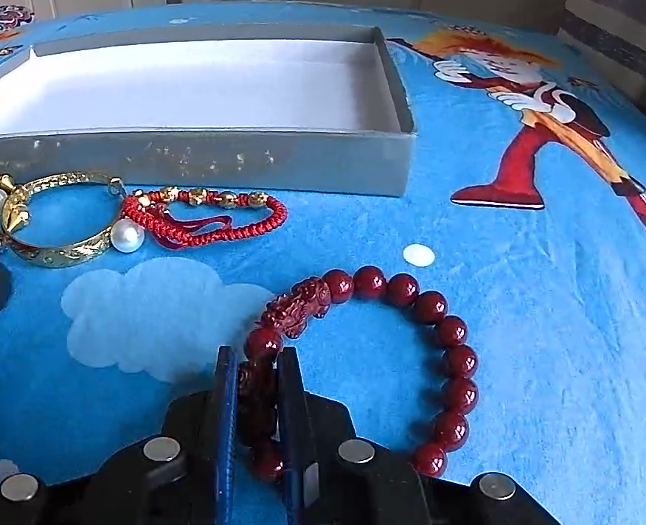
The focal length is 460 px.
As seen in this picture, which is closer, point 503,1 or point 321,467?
point 321,467

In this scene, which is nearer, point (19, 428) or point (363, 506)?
point (363, 506)

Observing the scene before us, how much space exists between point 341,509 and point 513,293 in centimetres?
12.2

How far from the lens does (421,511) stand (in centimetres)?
6.4

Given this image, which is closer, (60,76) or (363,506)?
(363,506)

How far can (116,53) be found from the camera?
0.991ft

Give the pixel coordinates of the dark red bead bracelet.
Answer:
(396, 346)

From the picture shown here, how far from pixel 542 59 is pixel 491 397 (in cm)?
40.5

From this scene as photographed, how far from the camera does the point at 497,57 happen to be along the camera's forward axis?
0.380 metres

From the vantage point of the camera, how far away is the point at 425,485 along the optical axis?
0.255ft

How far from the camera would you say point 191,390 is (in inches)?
5.06

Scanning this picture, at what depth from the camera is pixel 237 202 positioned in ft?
0.616

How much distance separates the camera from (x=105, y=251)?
0.550 feet

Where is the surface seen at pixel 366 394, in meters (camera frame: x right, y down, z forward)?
(0.014, 0.039, 0.132)

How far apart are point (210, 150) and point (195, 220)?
30mm

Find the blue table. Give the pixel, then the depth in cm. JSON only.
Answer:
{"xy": [579, 318], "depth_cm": 15.7}

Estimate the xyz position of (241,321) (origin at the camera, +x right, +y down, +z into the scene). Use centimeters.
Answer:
(-2.7, 2.0, 14.9)

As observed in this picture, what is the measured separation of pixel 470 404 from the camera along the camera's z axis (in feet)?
0.410

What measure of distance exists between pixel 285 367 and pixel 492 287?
0.095m
